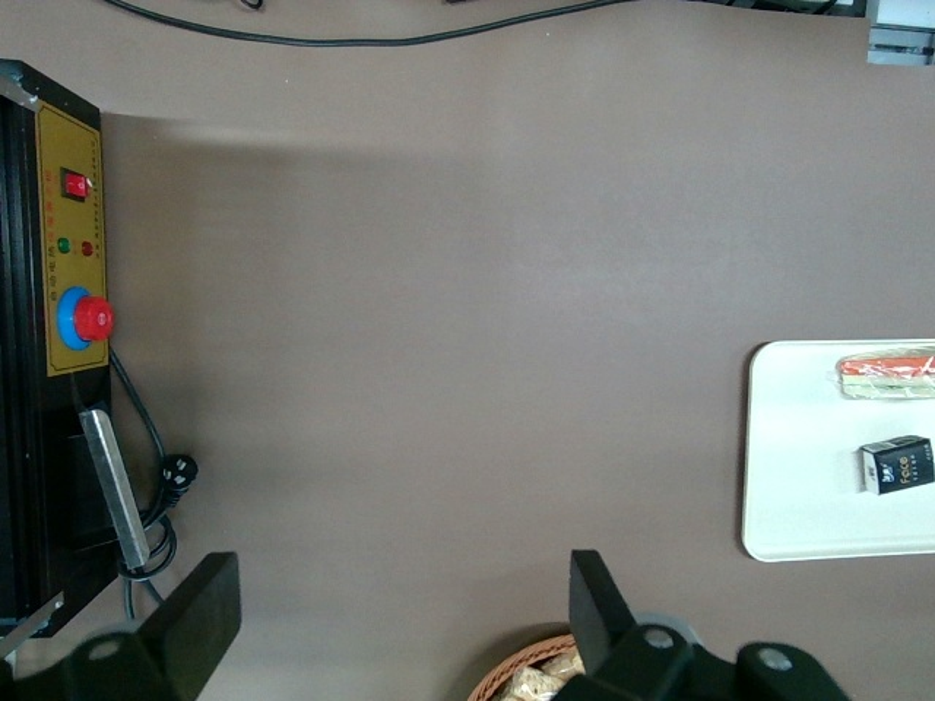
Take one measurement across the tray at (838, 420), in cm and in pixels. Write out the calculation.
Real span ≈ 26.0 cm
Endpoints: (838, 342), (838, 557)
Apparent span = 557 − 342 = 215 px
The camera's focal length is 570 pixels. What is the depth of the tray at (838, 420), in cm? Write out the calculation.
Distance = focal length × real span ÷ apparent span = 570 × 26.0 ÷ 215 = 68.9 cm
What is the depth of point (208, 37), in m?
0.54
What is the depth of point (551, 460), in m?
0.63
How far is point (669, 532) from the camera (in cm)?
65.4
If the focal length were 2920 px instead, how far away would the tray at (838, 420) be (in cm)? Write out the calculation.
Distance = focal length × real span ÷ apparent span = 2920 × 26.0 ÷ 215 = 353.1 cm
